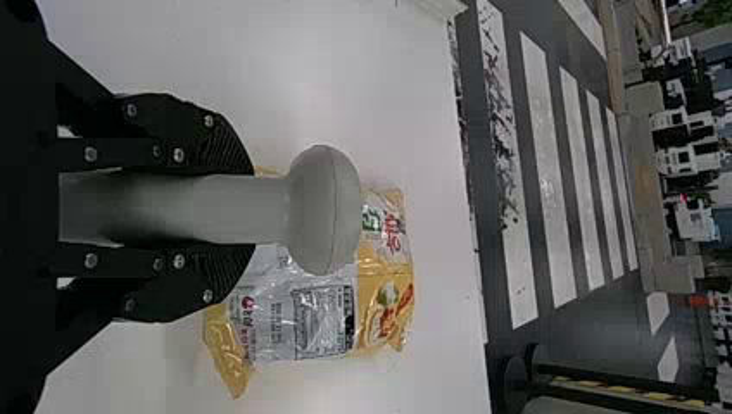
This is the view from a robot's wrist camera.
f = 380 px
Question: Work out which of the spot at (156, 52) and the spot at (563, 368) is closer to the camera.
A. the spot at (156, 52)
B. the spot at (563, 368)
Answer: A

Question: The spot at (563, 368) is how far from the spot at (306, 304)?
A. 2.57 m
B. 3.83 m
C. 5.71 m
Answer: A

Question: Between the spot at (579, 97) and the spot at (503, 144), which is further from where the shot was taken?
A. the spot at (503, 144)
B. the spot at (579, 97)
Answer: B

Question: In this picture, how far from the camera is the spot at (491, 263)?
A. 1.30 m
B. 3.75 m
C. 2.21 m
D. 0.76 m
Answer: C

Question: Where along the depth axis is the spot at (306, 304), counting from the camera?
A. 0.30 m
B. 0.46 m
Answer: A

